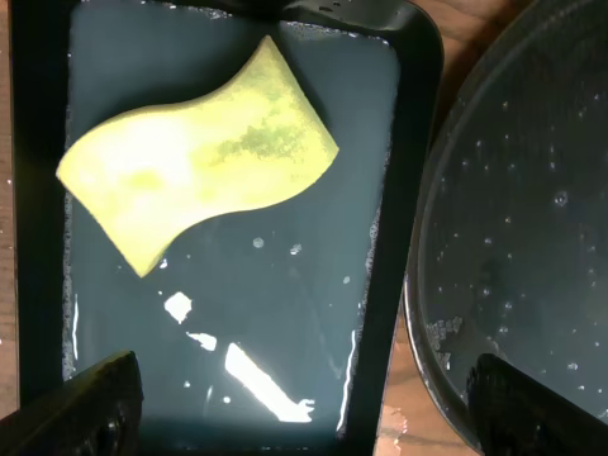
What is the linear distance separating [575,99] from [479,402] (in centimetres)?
21.9

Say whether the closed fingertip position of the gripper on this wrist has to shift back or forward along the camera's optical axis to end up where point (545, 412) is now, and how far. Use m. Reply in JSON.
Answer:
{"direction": "back", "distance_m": 0.028}

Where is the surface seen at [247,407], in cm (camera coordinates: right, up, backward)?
(-3.5, -11.2, -25.6)

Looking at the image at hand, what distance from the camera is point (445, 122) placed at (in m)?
0.223

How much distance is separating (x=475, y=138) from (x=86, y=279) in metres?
0.233

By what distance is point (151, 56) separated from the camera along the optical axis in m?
0.208

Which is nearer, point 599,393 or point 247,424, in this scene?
point 247,424

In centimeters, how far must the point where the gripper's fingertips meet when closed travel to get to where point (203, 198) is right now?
12.5

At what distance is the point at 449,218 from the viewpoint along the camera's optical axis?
0.795ft

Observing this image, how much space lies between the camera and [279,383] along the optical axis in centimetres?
25.5

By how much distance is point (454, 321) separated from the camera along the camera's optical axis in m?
0.258

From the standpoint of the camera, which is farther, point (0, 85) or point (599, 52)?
point (599, 52)

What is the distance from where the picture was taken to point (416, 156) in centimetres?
20.8

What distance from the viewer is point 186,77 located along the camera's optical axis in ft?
0.697

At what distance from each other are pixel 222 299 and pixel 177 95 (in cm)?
11.5

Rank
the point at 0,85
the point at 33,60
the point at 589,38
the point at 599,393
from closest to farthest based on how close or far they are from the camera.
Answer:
1. the point at 33,60
2. the point at 0,85
3. the point at 589,38
4. the point at 599,393

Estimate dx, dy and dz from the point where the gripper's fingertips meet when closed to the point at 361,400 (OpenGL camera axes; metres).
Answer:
(0.036, -0.072, -0.155)

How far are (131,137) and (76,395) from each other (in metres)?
0.141

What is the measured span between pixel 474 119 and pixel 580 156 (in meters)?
0.074

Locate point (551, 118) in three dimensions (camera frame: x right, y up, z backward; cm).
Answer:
(14.4, 6.4, -23.6)

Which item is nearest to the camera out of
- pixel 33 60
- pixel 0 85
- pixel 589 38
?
pixel 33 60

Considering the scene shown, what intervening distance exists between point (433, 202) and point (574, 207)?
0.304ft

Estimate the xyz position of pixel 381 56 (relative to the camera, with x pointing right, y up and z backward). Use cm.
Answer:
(4.2, 9.3, -22.1)

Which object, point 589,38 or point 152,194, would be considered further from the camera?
point 589,38

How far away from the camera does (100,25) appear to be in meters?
0.202

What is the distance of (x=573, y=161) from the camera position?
0.802ft

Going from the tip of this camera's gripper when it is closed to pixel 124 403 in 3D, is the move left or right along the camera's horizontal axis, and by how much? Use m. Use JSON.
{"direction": "left", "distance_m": 0.038}
